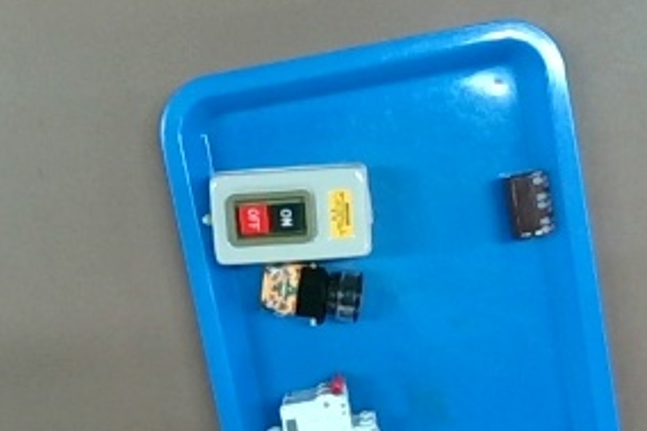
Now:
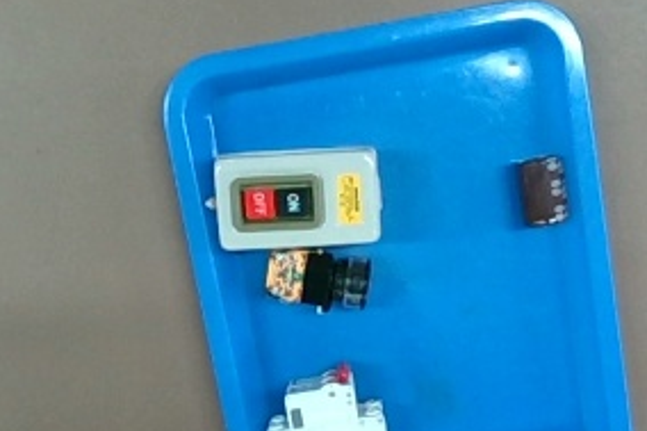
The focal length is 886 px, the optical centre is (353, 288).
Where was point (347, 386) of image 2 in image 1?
[341, 397]
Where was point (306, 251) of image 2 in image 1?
[299, 265]
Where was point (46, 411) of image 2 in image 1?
[48, 425]
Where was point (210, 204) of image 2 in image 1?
[206, 220]
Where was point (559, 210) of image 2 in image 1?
[545, 223]
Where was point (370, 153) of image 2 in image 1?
[360, 170]
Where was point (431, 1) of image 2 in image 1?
[419, 22]
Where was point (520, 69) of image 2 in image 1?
[506, 87]
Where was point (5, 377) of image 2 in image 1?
[8, 391]
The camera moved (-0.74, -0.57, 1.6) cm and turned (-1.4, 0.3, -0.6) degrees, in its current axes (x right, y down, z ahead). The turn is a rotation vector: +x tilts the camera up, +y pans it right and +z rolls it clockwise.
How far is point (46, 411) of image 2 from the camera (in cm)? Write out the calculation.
Match in image 1: (48, 425)
Lens distortion: small
With the camera's turn undone = (48, 425) rotated by (1.4, -0.3, 0.6) degrees = (43, 400)
Shift in y = 400 − 411 = -11 px
Pixels from centre = 400 − 288 = 112 px
Depth = (focal length × move down − pixels from centre × move ahead) / shift = (886 × (-0.57) − 112 × 1.6) / (-11) = (-505.02 − 179.2) / (-11) = -684.22 / (-11) = 62.2 cm
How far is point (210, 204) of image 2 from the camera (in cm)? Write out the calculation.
Match in image 1: (206, 220)
Lens distortion: small
With the camera's turn undone = (206, 220) rotated by (1.4, -0.3, 0.6) degrees = (202, 197)
Shift in x = 202 − 210 = -8 px, too small to triangulate
Depth by eye ≈ 56.2 cm
